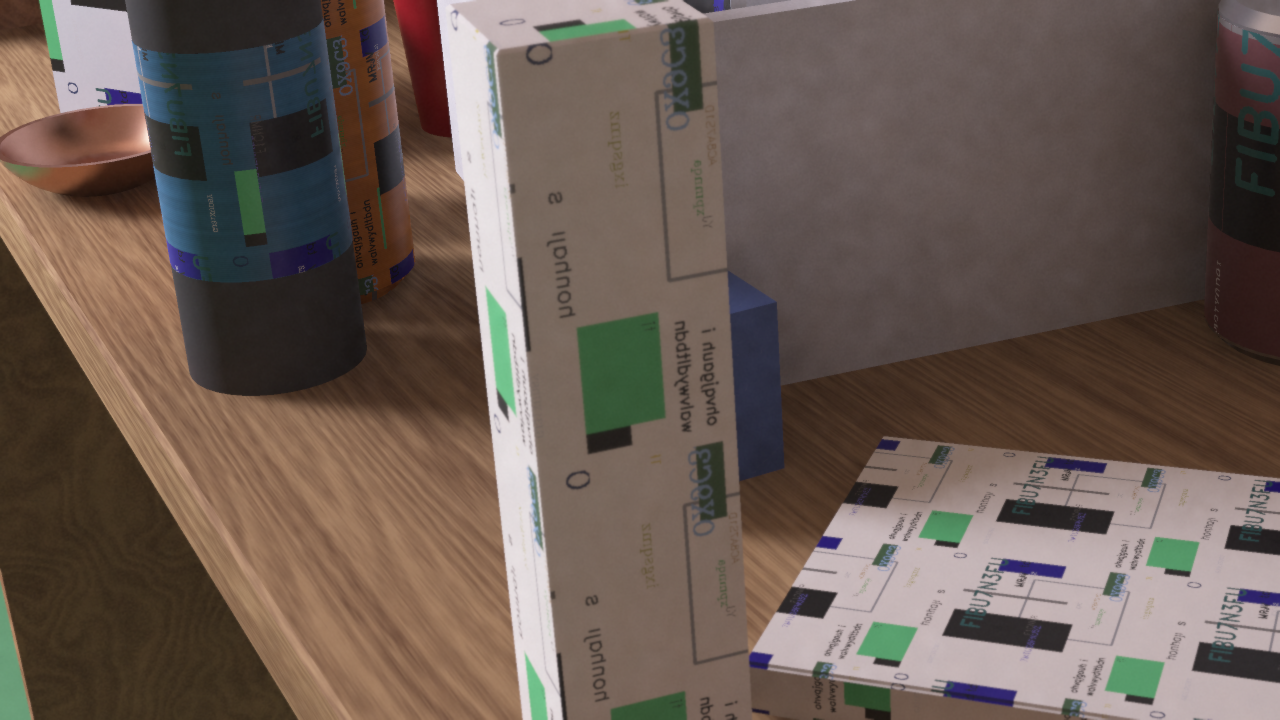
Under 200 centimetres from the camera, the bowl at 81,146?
yes
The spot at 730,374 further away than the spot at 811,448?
no
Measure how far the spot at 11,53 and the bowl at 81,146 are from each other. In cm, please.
Approximately 22.0 centimetres.
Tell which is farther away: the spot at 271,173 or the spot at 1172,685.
The spot at 271,173.
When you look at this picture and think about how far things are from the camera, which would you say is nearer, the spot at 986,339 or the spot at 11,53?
Looks like the spot at 986,339.
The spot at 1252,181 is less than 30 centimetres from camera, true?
no
